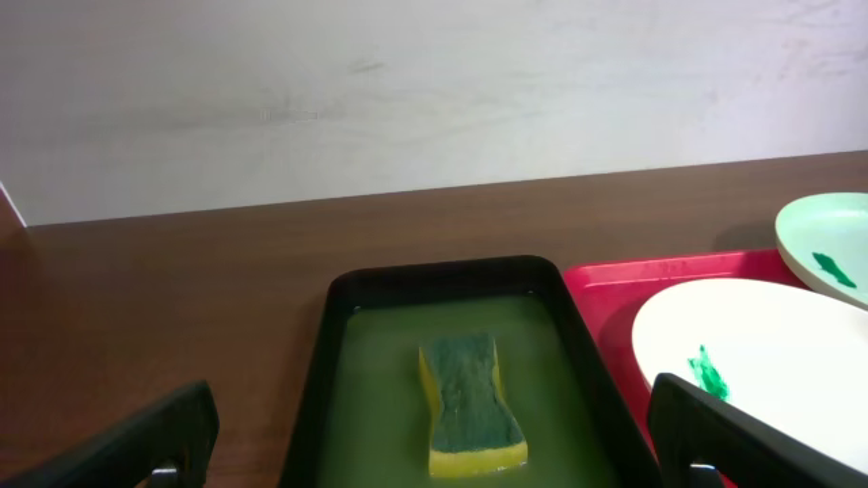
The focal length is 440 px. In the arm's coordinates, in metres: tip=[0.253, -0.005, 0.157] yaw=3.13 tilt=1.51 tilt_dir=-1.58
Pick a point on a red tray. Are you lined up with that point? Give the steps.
Red tray: at (613, 286)
Going straight down, the gripper lands: below the picture
Offset right in the picture ≈ 0.149 m
Offset up in the picture ≈ 0.259 m
Picture right, in the arm's axes = (cos(yaw), sin(yaw)) = (cos(3.13), sin(3.13)) = (-1.000, 0.012)
Picture up, in the arm's axes = (-sin(yaw), cos(yaw)) = (-0.012, -1.000)
Move = offset right × picture right + offset up × picture up = 0.149 × (-1.000, 0.012) + 0.259 × (-0.012, -1.000) = (-0.152, -0.257) m
Target = tip + move = (0.253, -0.005) + (-0.152, -0.257) = (0.101, -0.262) m
Length of the move = √((-0.152)² + (-0.257)²) = 0.299 m
Lined up (within 0.02 m)? 0.299 ≥ 0.02, so no
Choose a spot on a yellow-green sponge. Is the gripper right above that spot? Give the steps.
Yellow-green sponge: at (478, 438)
Going straight down, the gripper lands: below the picture
Offset right in the picture ≈ 0.015 m
Offset up in the picture ≈ 0.094 m
Picture right, in the arm's axes = (cos(yaw), sin(yaw)) = (cos(3.13), sin(3.13)) = (-1.000, 0.012)
Picture up, in the arm's axes = (-sin(yaw), cos(yaw)) = (-0.012, -1.000)
Move = offset right × picture right + offset up × picture up = 0.015 × (-1.000, 0.012) + 0.094 × (-0.012, -1.000) = (-0.016, -0.094) m
Target = tip + move = (0.253, -0.005) + (-0.016, -0.094) = (0.237, -0.099) m
Length of the move = √((-0.016)² + (-0.094)²) = 0.095 m
Lined up (within 0.02 m)? 0.095 ≥ 0.02, so no
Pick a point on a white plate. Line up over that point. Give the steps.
White plate: at (781, 336)
Going straight down, the gripper lands: below the picture
Offset right in the picture ≈ 0.246 m
Offset up in the picture ≈ 0.181 m
Picture right, in the arm's axes = (cos(yaw), sin(yaw)) = (cos(3.13), sin(3.13)) = (-1.000, 0.012)
Picture up, in the arm's axes = (-sin(yaw), cos(yaw)) = (-0.012, -1.000)
Move = offset right × picture right + offset up × picture up = 0.246 × (-1.000, 0.012) + 0.181 × (-0.012, -1.000) = (-0.248, -0.178) m
Target = tip + move = (0.253, -0.005) + (-0.248, -0.178) = (0.005, -0.183) m
Length of the move = √((-0.248)² + (-0.178)²) = 0.305 m
Lined up before moving (within 0.02 m)? 0.305 ≥ 0.02, so no
